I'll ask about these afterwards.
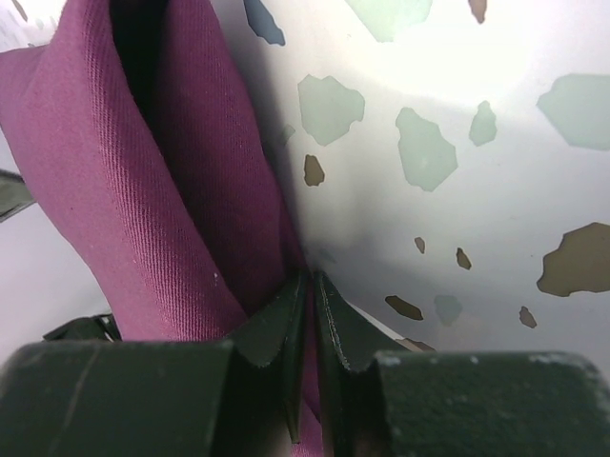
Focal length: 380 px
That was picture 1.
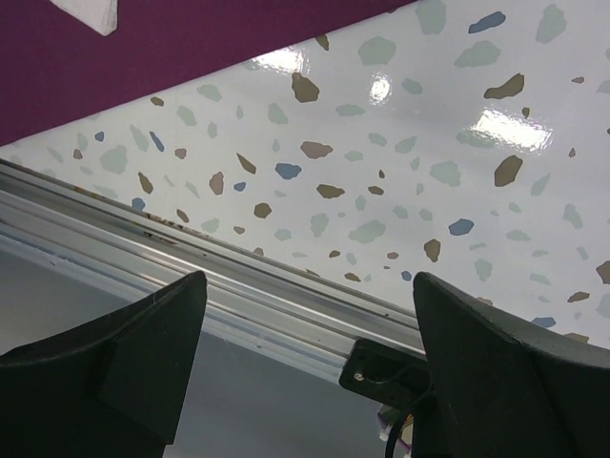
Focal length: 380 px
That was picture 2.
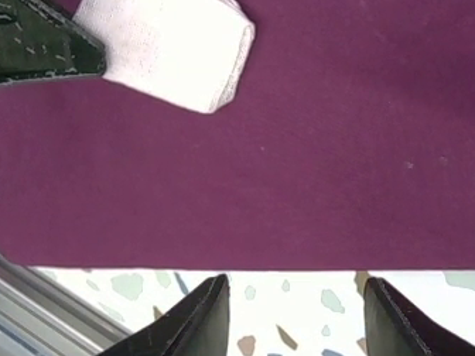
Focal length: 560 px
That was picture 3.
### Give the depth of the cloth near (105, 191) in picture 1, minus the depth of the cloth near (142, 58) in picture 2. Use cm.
-14.8

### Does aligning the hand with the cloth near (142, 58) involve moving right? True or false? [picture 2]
False.

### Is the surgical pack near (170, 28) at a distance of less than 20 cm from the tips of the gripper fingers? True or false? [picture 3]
True.

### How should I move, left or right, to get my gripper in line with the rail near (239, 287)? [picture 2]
left

